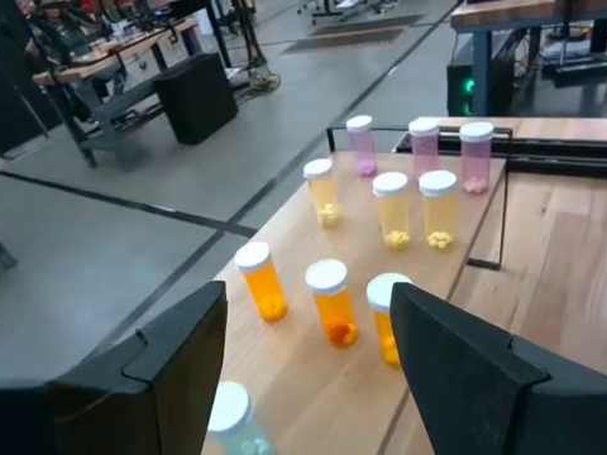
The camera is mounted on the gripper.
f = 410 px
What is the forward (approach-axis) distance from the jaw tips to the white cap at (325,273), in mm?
I'd say 133 millimetres.

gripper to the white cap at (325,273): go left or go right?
Pretty sure it's right.

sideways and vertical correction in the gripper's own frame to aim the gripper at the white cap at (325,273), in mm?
You'd move 18 millimetres right and 56 millimetres down.

